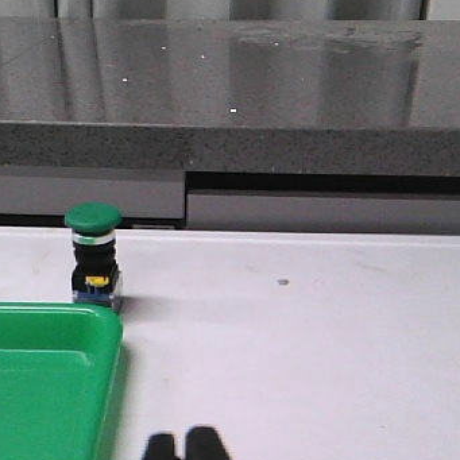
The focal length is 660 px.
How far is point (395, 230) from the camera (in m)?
0.595
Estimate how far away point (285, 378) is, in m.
0.413
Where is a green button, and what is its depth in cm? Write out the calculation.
Pixel: (91, 217)
Opposite edges: (65, 218), (120, 218)
Size in the image = 120 - 65 = 55 px
Real size: about 3.6 cm
Distance from the camera = focal length * real size / size in the image = 660 * 3.6 / 55 = 43.2 cm
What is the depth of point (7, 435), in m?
0.370
